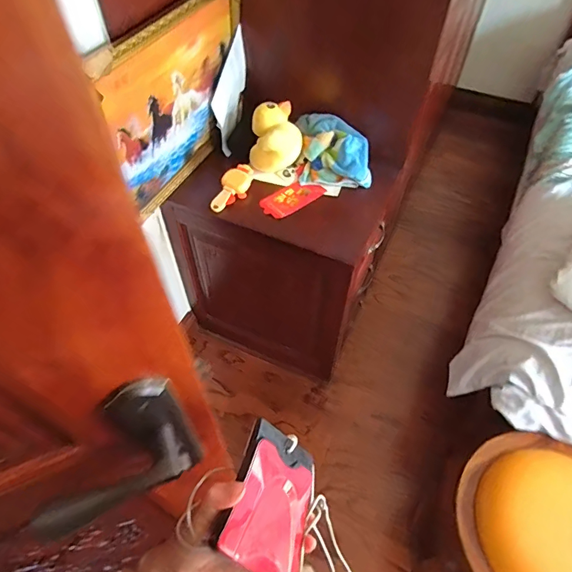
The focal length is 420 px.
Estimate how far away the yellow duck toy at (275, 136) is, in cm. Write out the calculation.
Endpoints: (273, 102), (273, 172)
Actual size ≈ 19.4 cm
Size in pixels = 172 - 102 = 70 px
Distance = focal length · actual size / size in pixels = 420 · 19.4 / 70 = 116.4 cm
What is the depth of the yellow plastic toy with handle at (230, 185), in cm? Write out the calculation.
Endpoints: (239, 164), (217, 213)
Actual size ≈ 14.6 cm
Size in pixels = √((239 - 217)² + (213 - 164)²) = 54 px
Distance = focal length · actual size / size in pixels = 420 · 14.6 / 54 = 113.6 cm
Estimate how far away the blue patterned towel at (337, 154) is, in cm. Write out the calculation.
Endpoints: (302, 151), (369, 151)
Actual size ≈ 18.8 cm
Size in pixels = 369 - 302 = 67 px
Distance = focal length · actual size / size in pixels = 420 · 18.8 / 67 = 117.9 cm
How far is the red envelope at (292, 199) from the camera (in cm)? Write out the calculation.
Endpoints: (265, 214), (318, 185)
Actual size ≈ 16.3 cm
Size in pixels = √((318 - 265)² + (214 - 185)²) = 60 px
Distance = focal length · actual size / size in pixels = 420 · 16.3 / 60 = 114.1 cm
